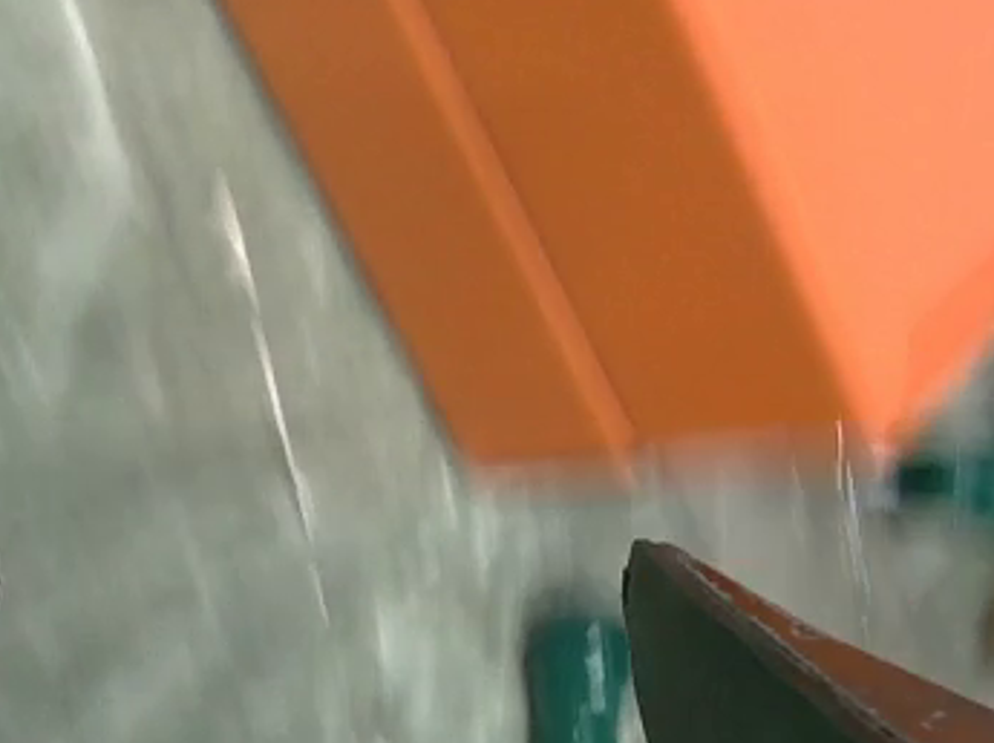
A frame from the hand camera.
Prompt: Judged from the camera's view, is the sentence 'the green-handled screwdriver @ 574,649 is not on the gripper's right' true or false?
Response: False.

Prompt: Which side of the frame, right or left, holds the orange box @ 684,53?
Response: Right.

